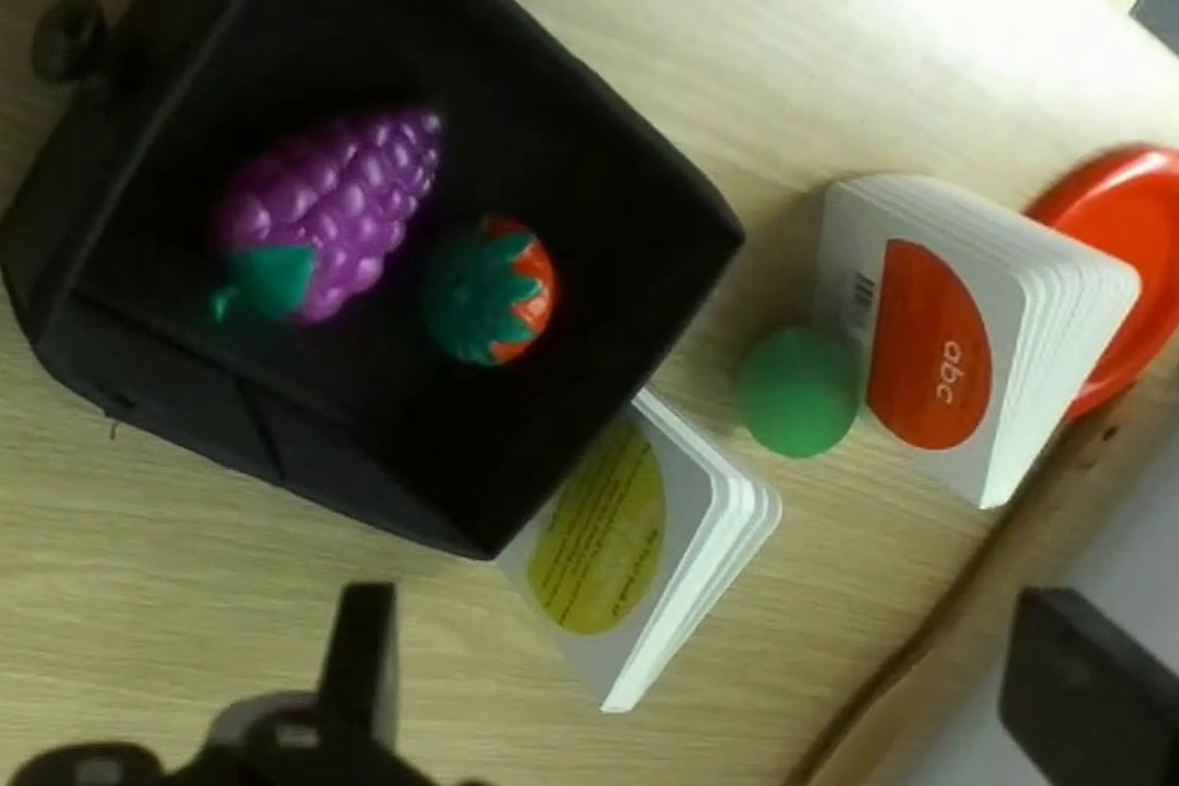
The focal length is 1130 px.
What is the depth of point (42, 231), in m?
0.281
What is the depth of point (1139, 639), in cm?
65.5
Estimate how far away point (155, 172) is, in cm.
32.1
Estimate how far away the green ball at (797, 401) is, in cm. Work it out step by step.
Real size ≈ 5.1 cm
Edges: (791, 329), (802, 456)
Size in pixels = √((802 - 791)² + (456 - 329)²) = 127 px
Depth = focal length · real size / size in pixels = 1130 · 5.1 / 127 = 45.4 cm
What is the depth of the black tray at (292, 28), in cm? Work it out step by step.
Real size ≈ 18.4 cm
Edges: (98, 51), (612, 414)
Size in pixels = √((612 - 98)² + (414 - 51)²) = 629 px
Depth = focal length · real size / size in pixels = 1130 · 18.4 / 629 = 33.1 cm
